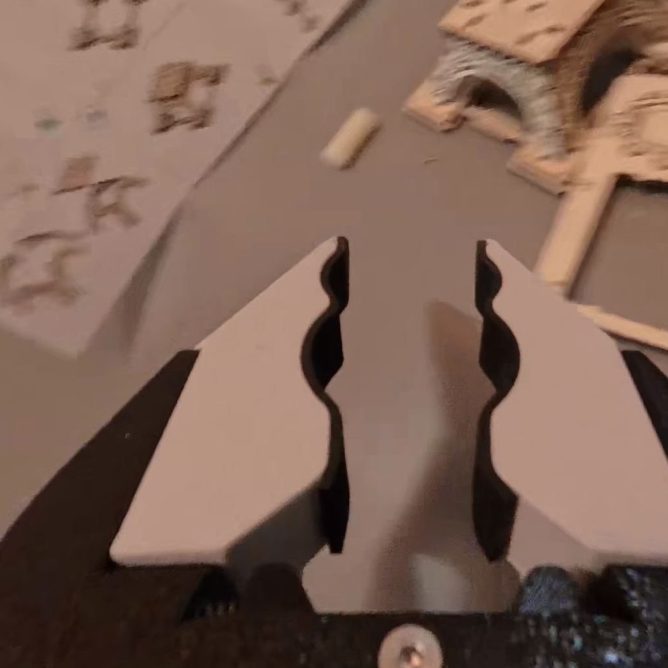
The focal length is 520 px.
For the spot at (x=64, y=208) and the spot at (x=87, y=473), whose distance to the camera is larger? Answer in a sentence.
Depth comparison of the spot at (x=64, y=208) and the spot at (x=87, y=473): the farther is the spot at (x=64, y=208).
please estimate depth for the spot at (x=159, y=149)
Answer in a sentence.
Along the camera's viewing axis, the spot at (x=159, y=149) is 0.254 meters out.
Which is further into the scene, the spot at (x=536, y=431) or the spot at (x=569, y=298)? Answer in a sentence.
Depth comparison of the spot at (x=536, y=431) and the spot at (x=569, y=298): the farther is the spot at (x=569, y=298).
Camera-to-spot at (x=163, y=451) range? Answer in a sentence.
From the viewpoint of this photo, the spot at (x=163, y=451) is 0.082 meters away.
